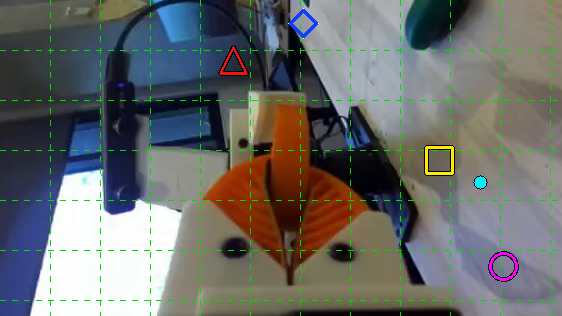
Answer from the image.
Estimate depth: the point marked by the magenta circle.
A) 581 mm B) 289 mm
B) 289 mm
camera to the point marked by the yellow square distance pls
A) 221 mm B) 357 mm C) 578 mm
B) 357 mm
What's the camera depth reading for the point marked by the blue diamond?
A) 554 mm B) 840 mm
B) 840 mm
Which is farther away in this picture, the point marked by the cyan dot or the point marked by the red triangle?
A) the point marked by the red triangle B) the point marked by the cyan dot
A) the point marked by the red triangle
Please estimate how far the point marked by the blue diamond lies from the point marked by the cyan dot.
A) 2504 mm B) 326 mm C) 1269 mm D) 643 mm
D) 643 mm
